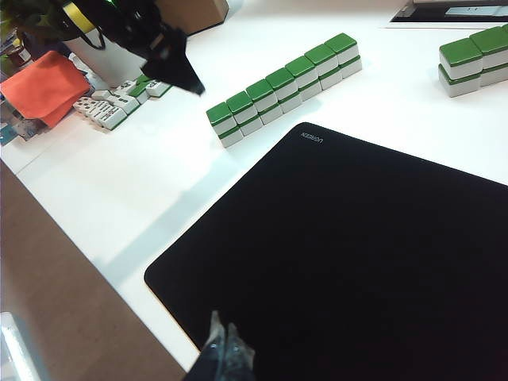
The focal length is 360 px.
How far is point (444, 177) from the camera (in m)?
0.35
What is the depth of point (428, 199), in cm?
34.2
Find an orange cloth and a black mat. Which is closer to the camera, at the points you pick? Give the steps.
Orange cloth: at (44, 83), depth ≈ 79.5 cm
Black mat: at (341, 254), depth ≈ 33.8 cm
Depths: 33.8 < 79.5
Closer: black mat
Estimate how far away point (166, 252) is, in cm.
42.7
